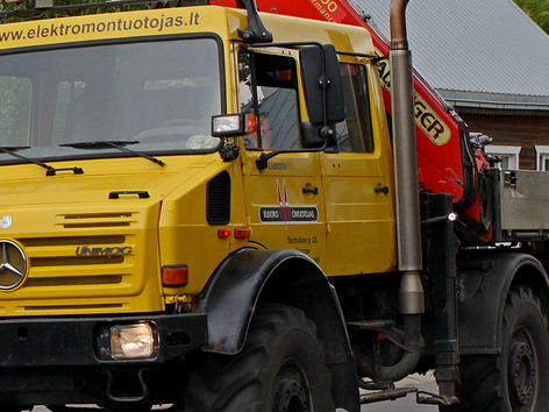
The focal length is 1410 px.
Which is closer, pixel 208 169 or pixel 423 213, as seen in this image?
pixel 208 169

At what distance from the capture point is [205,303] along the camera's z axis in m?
6.97

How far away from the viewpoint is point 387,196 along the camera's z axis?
888 centimetres

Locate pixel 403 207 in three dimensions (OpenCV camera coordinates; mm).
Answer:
(781, 8, 8785)

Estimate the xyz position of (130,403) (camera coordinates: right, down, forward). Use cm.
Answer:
(-73, 100, 719)

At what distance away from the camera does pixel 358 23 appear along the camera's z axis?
9418 millimetres

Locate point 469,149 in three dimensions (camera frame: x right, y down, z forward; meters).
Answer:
(1.29, -0.38, 9.63)

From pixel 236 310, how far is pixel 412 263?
7.21 ft

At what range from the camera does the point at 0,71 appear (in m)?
8.05

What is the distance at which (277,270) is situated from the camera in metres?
7.48

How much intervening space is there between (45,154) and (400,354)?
2.72 m

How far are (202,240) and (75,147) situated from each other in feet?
3.44

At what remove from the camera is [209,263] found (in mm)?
7111

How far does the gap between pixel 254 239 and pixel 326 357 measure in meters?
0.88

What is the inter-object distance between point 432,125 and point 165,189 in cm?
301

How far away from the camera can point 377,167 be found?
29.0 ft

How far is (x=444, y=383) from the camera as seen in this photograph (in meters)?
9.05

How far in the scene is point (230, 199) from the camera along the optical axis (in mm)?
7262

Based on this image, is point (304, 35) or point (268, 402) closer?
point (268, 402)

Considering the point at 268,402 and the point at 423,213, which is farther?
the point at 423,213

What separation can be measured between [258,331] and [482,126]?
21.5 meters
